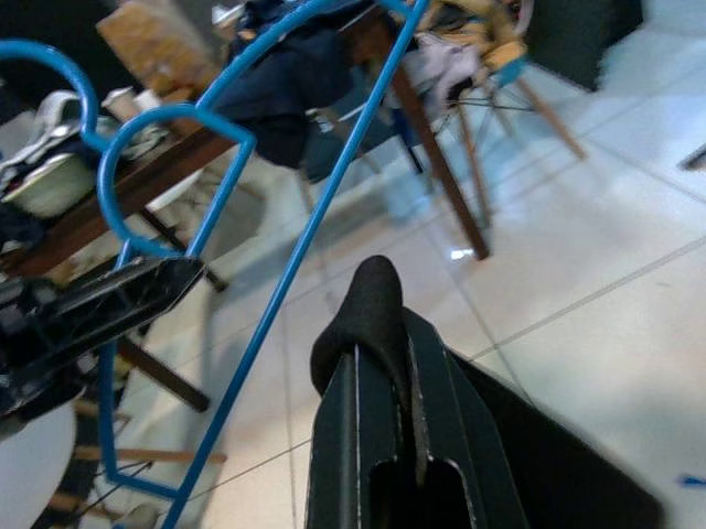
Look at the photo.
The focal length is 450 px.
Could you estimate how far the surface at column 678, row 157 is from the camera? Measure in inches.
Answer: 38.9 in
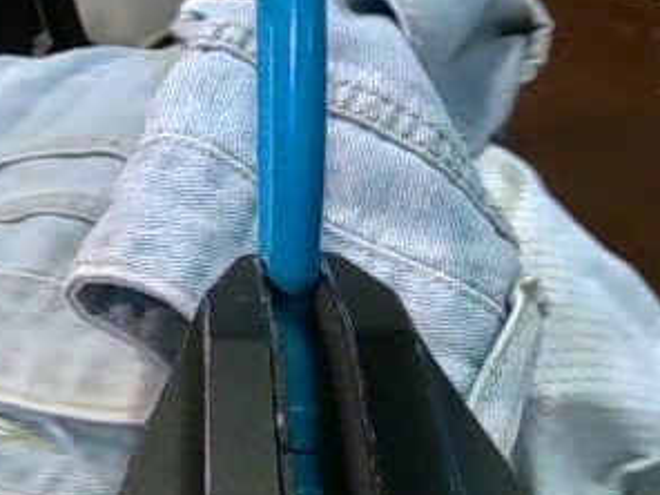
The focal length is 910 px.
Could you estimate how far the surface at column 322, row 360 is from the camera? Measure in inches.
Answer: 3.7 in
